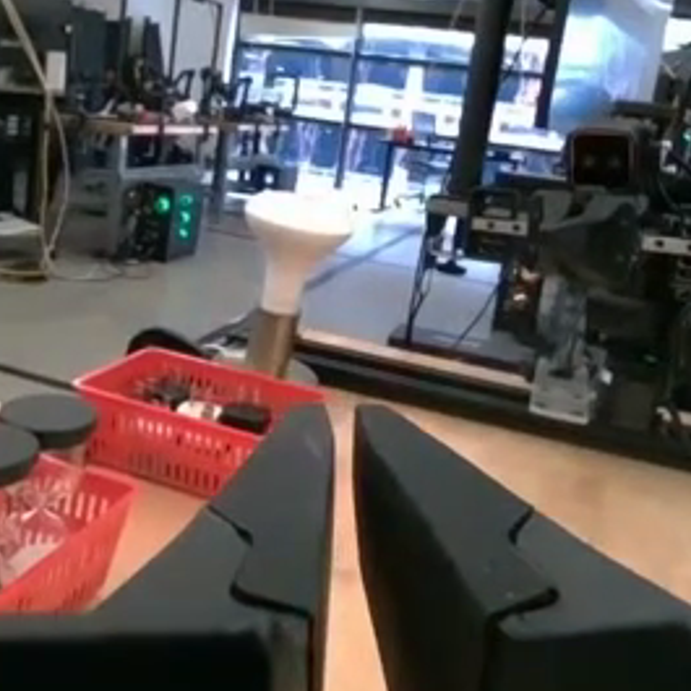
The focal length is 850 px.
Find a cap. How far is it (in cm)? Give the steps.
Location: (53, 415)
Edge pixels: (6, 422), (95, 422)
Size in pixels = 95 - 6 = 89 px
Real size ≈ 4.1 cm
Distance from the camera = focal length · real size / size in pixels = 850 · 4.1 / 89 = 39.2 cm
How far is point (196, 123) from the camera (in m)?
4.964
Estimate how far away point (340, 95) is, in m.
5.116
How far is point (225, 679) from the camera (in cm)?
3.6
